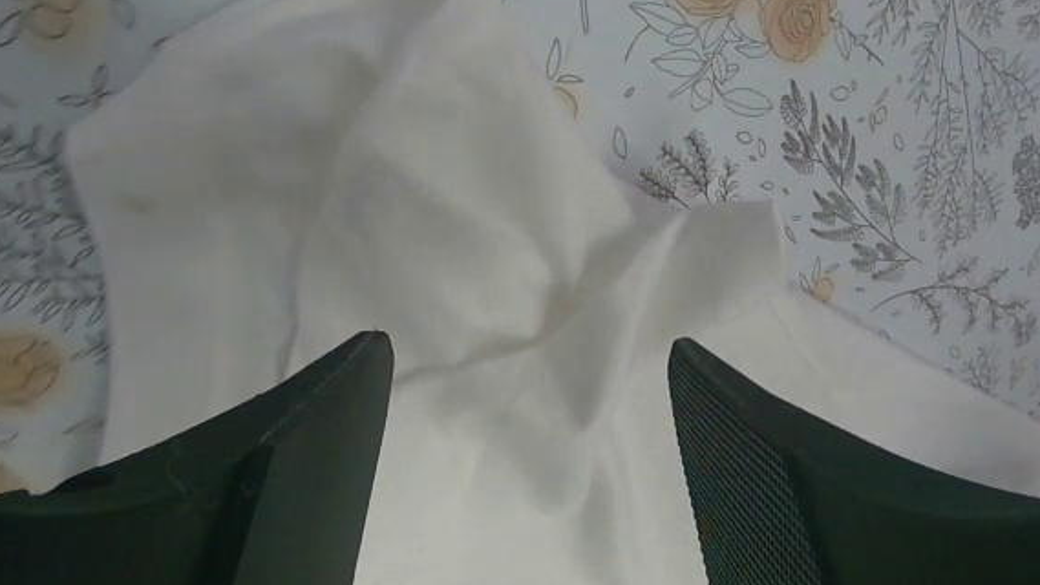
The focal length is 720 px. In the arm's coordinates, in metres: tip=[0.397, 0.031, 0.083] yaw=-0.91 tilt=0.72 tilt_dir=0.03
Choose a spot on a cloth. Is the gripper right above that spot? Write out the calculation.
Cloth: at (348, 156)
Going straight down, the gripper lands at: (437, 275)
Offset right in the picture ≈ -0.022 m
Offset up in the picture ≈ 0.034 m
Picture right, in the arm's axes = (cos(yaw), sin(yaw)) = (cos(-0.91), sin(-0.91)) = (0.614, -0.790)
Picture up, in the arm's axes = (-sin(yaw), cos(yaw)) = (0.790, 0.614)
Move = offset right × picture right + offset up × picture up = -0.022 × (0.614, -0.790) + 0.034 × (0.790, 0.614) = (0.013, 0.038) m
Target = tip + move = (0.397, 0.031) + (0.013, 0.038) = (0.410, 0.069) m
Length of the move = √(0.013² + 0.038²) = 0.040 m
Lined up (within 0.02 m)? 0.040 ≥ 0.02, so no
